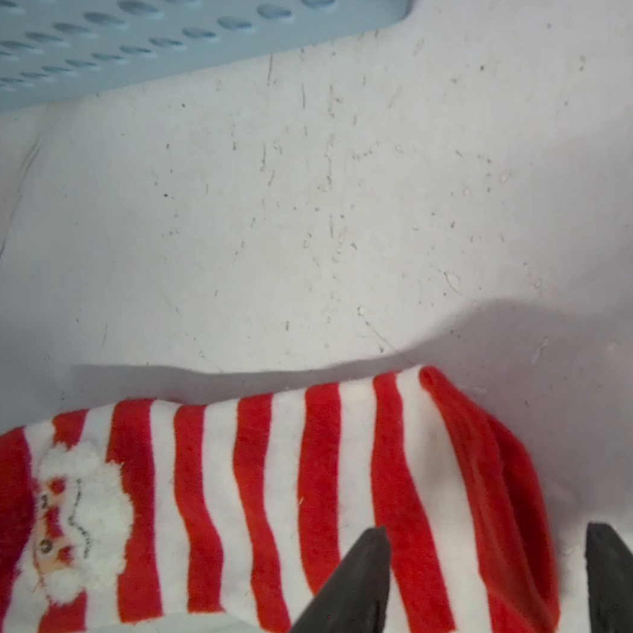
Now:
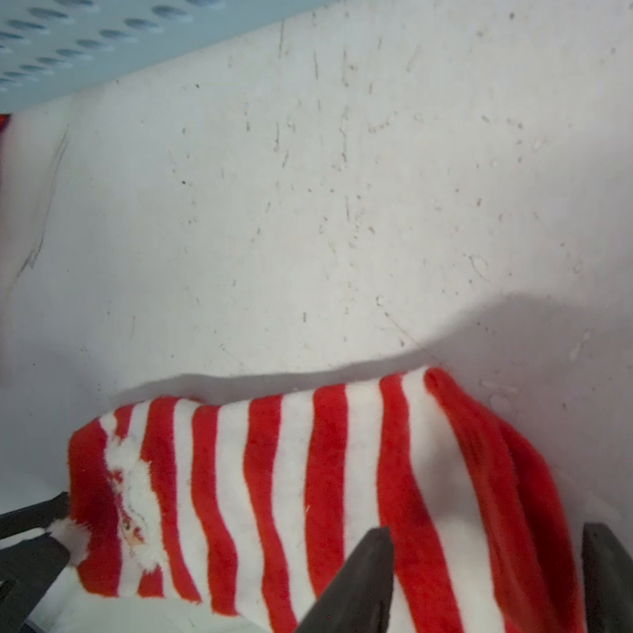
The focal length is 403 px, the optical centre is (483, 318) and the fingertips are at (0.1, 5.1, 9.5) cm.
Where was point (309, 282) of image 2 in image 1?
[292, 293]
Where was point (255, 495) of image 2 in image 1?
[245, 490]
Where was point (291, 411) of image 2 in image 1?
[282, 409]
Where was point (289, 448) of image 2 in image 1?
[281, 444]
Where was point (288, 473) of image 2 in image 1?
[280, 468]
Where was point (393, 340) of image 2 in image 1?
[373, 346]
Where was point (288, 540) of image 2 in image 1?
[280, 532]
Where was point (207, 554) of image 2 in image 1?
[189, 553]
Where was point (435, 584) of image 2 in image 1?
[424, 566]
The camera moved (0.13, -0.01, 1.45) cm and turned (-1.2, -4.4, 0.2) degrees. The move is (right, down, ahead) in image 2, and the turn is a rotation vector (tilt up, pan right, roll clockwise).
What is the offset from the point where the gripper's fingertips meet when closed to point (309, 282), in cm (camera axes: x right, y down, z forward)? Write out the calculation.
Match in image 1: (292, 293)
Lens distortion: small
Without the rotation = (292, 293) rotated by (1.2, 4.4, -0.2) degrees = (328, 286)
Disparity in x = 328 - 309 = 19 px
Pixels from centre = 328 - 483 = -155 px
Depth = (focal length * move right - pixels from centre * move ahead) / disparity = (403 * 0.13 - (-155) * 1.45) / 19 = (52.39 - (-224.75)) / 19 = 277.14 / 19 = 14.6 cm
Right of the camera = (x - centre x) * depth / focal length = (309 - 483) * 14.6 / 403 = -6.3 cm
Down from the camera = (y - centre y) * depth / focal length = (282 - 318) * 14.6 / 403 = -1.3 cm
Offset = (right, down, depth) - fingertips = (-6.3, -1.3, 14.6) - (0.1, 5.1, 9.5) = (-6.4, -6.4, 5.1) cm
Is that point where the fingertips would close? no
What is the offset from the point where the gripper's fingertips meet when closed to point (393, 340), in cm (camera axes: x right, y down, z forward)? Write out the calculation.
Match in image 1: (373, 346)
Lens distortion: small
Without the rotation = (373, 346) rotated by (1.2, 4.4, -0.2) degrees = (406, 337)
Disparity in x = 406 - 393 = 13 px
Pixels from centre = 406 - 483 = -77 px
Depth = (focal length * move right - pixels from centre * move ahead) / disparity = (403 * 0.13 - (-77) * 1.45) / 13 = (52.39 - (-111.65)) / 13 = 164.04 / 13 = 12.6 cm
Right of the camera = (x - centre x) * depth / focal length = (393 - 483) * 12.6 / 403 = -2.8 cm
Down from the camera = (y - centre y) * depth / focal length = (340 - 318) * 12.6 / 403 = 0.7 cm
Offset = (right, down, depth) - fingertips = (-2.8, 0.7, 12.6) - (0.1, 5.1, 9.5) = (-2.9, -4.4, 3.1) cm
Is that point where the fingertips would close? no
